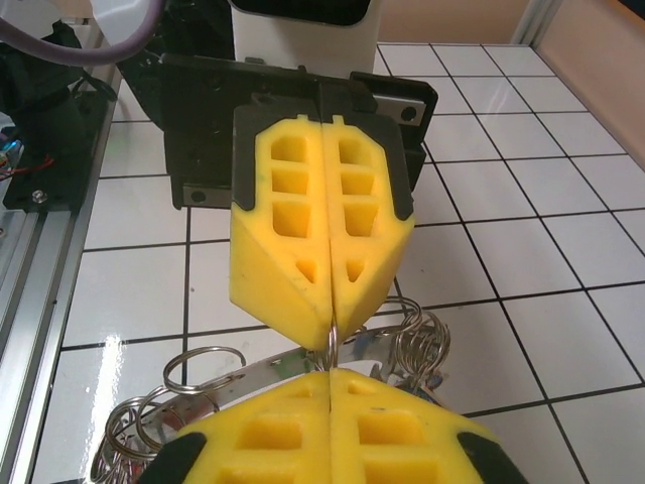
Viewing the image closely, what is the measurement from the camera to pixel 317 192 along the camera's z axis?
107 mm

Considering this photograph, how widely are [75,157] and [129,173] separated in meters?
0.060

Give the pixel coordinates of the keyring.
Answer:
(207, 387)

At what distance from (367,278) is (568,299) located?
39.0 cm

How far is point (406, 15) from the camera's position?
2.309 feet

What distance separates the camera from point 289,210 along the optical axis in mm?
104

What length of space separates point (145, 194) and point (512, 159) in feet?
1.507

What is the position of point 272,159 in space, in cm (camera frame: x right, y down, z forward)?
(-1.4, -2.5, 11.4)

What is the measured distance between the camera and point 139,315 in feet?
1.139

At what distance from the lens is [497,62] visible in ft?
2.247

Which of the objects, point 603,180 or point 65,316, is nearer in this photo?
point 65,316

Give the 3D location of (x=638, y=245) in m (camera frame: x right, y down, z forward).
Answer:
(0.367, -0.001, 0.457)

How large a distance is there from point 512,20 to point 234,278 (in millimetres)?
872

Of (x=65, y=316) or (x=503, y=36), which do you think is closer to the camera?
(x=65, y=316)

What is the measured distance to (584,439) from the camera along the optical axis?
32.1cm

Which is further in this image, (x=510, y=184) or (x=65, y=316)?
(x=510, y=184)

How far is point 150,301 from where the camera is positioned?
1.166ft

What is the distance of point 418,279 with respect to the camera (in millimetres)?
399
